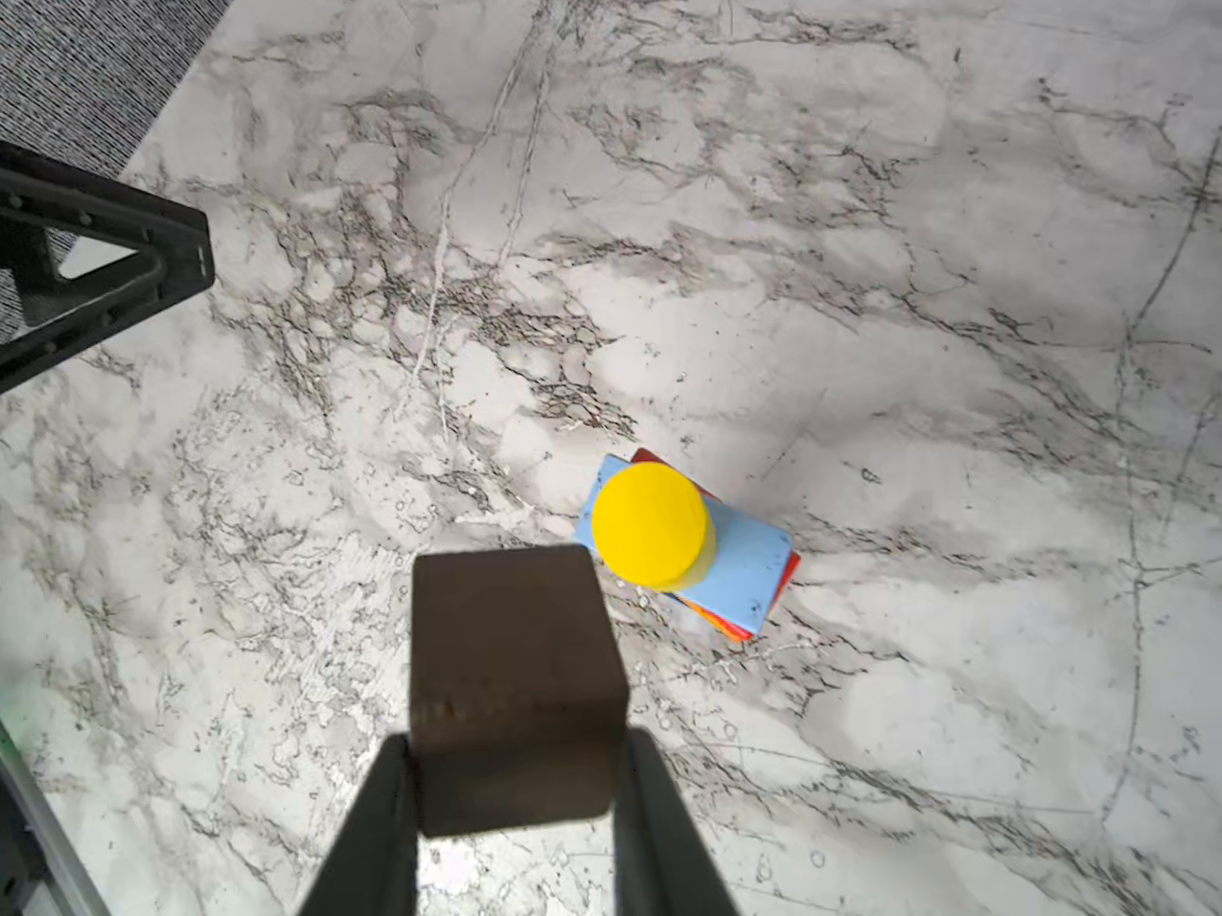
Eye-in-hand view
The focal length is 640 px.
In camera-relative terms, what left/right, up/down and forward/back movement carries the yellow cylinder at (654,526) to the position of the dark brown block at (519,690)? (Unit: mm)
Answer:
34 to the left, then 6 down, then 78 back
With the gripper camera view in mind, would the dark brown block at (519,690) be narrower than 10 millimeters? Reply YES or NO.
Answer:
NO
